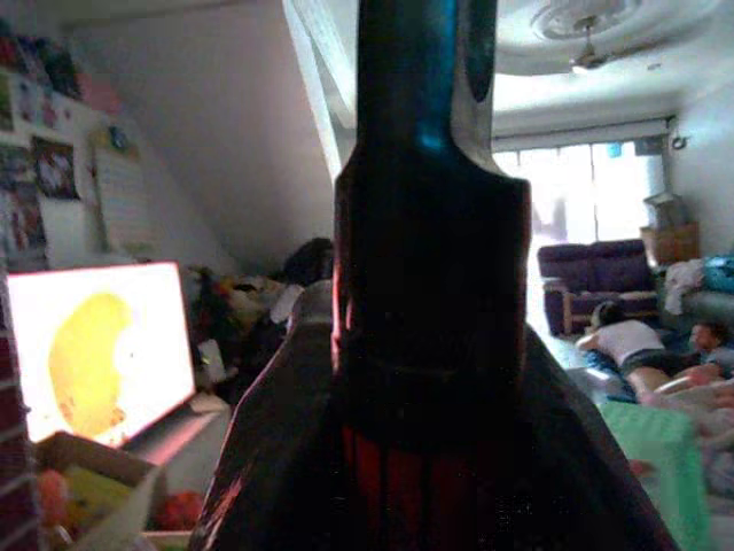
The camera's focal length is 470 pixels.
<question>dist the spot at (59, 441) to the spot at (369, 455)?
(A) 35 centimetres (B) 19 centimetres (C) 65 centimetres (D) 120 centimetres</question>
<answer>D</answer>
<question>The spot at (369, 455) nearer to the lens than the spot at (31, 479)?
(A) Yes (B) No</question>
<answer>A</answer>
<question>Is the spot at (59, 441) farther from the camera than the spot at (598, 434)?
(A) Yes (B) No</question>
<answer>A</answer>
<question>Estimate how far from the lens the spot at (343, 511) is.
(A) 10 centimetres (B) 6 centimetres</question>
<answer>B</answer>
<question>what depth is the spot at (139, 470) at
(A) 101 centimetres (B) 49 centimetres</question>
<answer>A</answer>
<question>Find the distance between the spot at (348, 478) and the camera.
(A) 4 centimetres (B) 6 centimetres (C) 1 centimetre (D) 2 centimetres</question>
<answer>B</answer>
